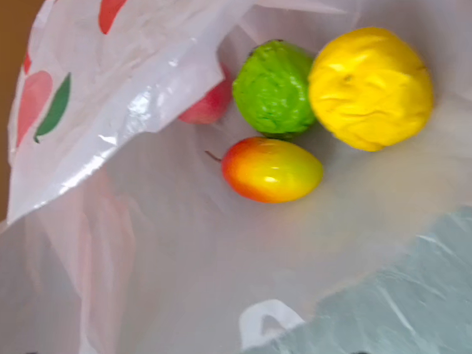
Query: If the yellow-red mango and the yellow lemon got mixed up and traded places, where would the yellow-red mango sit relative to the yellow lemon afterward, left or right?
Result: right
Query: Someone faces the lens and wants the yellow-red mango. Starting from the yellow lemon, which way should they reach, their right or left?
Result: right
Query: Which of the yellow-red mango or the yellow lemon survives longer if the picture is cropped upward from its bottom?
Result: the yellow lemon
